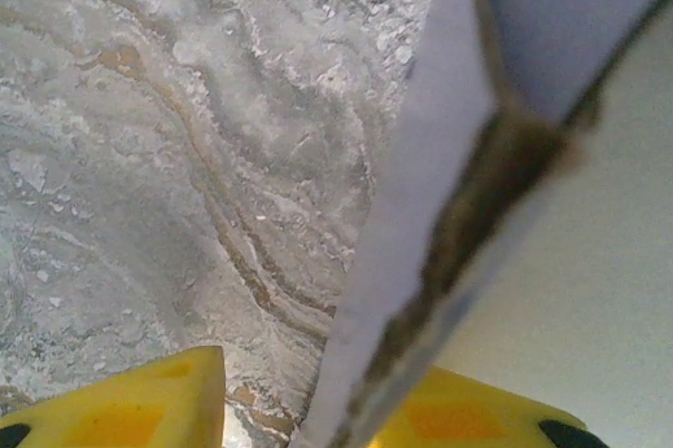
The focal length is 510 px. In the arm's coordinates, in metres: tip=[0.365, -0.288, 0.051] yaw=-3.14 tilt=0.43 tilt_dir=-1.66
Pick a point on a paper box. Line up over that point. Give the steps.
Paper box: at (424, 171)
Going straight down, the gripper lands at: (277, 324)
Gap right in the picture ~ 0.034 m
Gap up in the picture ~ 0.037 m
Picture right, in the arm's axes = (cos(yaw), sin(yaw)) = (cos(-3.14), sin(-3.14)) = (-1.000, -0.002)
Picture up, in the arm's axes = (-sin(yaw), cos(yaw)) = (0.002, -1.000)
Move = gap right * picture right + gap up * picture up = 0.034 * (-1.000, -0.002) + 0.037 * (0.002, -1.000) = (-0.034, -0.037) m
Goal = tip + move = (0.365, -0.288) + (-0.034, -0.037) = (0.331, -0.325) m
Length of the move = sqrt((-0.034)**2 + (-0.037)**2) = 0.050 m
Lined up before moving (within 0.02 m)? 0.050 >= 0.02, so no
